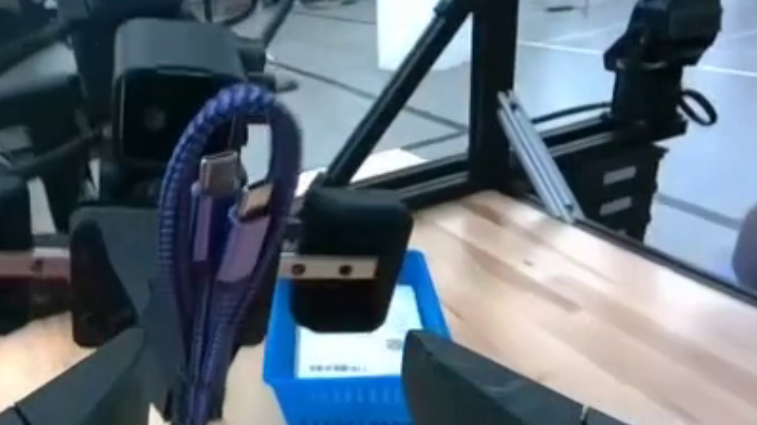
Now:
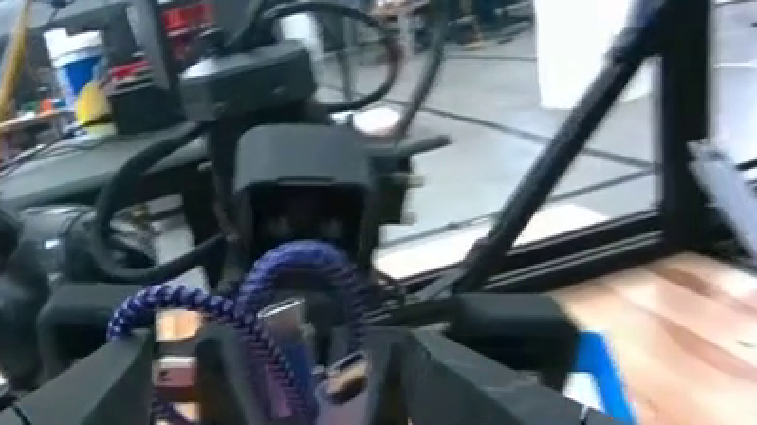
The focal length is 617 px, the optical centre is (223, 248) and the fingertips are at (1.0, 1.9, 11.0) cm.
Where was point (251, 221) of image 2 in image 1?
[121, 114]
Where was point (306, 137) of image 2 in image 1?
[182, 31]
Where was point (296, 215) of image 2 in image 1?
[172, 108]
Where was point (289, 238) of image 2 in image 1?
[163, 130]
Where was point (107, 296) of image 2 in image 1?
out of view
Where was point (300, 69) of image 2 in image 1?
out of view
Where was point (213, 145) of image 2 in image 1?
[78, 47]
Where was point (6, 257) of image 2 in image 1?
out of view
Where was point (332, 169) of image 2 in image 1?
[209, 62]
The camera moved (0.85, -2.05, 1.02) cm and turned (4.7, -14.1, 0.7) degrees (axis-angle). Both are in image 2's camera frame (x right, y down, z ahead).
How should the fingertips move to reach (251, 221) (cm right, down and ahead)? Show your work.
In image 1: (121, 114)
Lens distortion: small
With the camera's turn undone = (121, 114) rotated by (-4.7, 14.1, -0.7) degrees = (273, 168)
Parallax in y = 168 − 221 = -53 px
Pixels from centre = 168 − 248 = -80 px
Depth = (focal length × move down − pixels from centre × move ahead) ÷ parallax = (617 × (-2.05) − (-80) × 1.02) ÷ (-53) = (-1264.85 − (-81.6)) ÷ (-53) = -1183.25 ÷ (-53) = 22.3 cm
Right of the camera = (x − centre x) × depth ÷ focal length = (251 − 223) × 22.3 ÷ 617 = 1.0 cm
Down from the camera = (y − centre y) × depth ÷ focal length = (221 − 248) × 22.3 ÷ 617 = -1.0 cm
Offset = (right, down, depth) − fingertips = (1.0, -1.0, 22.3) − (1.0, 1.9, 11.0) = (0.0, -2.9, 11.3) cm
Between the fingers? no
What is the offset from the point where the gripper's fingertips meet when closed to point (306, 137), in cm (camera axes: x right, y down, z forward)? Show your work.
In image 1: (182, 31)
Lens distortion: small
With the camera's turn undone = (182, 31) rotated by (-4.7, 14.1, -0.7) degrees = (332, 84)
Parallax in y = 84 − 137 = -53 px
Pixels from centre = 84 − 248 = -164 px
Depth = (focal length × move down − pixels from centre × move ahead) ÷ parallax = (617 × (-2.05) − (-164) × 1.02) ÷ (-53) = (-1264.85 − (-167.28)) ÷ (-53) = -1097.57 ÷ (-53) = 20.7 cm
Right of the camera = (x − centre x) × depth ÷ focal length = (306 − 223) × 20.7 ÷ 617 = 2.8 cm
Down from the camera = (y − centre y) × depth ÷ focal length = (137 − 248) × 20.7 ÷ 617 = -3.7 cm
Offset = (right, down, depth) − fingertips = (2.8, -3.7, 20.7) − (1.0, 1.9, 11.0) = (1.8, -5.6, 9.7) cm
Between the fingers? no
